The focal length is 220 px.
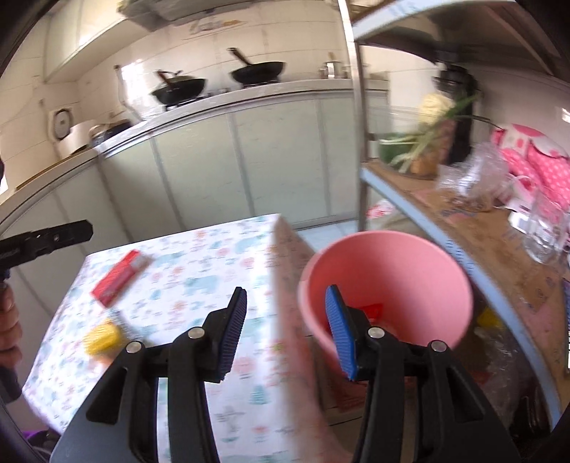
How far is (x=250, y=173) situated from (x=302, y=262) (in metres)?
0.682

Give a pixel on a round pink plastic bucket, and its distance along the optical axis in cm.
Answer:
(387, 280), 36.0 cm

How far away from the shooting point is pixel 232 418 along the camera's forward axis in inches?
5.74

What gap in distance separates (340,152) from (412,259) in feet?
2.715

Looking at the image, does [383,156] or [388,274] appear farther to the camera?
[383,156]

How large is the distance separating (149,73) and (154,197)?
101.4 cm

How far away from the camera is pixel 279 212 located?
3.794 ft

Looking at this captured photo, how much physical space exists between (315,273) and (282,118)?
2.728 feet

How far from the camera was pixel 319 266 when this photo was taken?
11.89 inches

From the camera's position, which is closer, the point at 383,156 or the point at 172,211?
the point at 383,156

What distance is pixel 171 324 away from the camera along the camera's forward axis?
0.824ft

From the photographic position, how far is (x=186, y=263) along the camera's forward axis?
357 millimetres

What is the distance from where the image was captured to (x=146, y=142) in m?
0.830

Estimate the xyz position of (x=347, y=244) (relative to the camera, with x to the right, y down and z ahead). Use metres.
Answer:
(0.095, 0.014, 0.328)

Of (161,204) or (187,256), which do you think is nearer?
(187,256)

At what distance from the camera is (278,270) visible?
311 mm

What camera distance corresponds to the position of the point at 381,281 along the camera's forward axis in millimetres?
366

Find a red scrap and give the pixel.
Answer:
(372, 312)

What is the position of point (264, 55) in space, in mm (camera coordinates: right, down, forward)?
(-141, -1219, 1103)
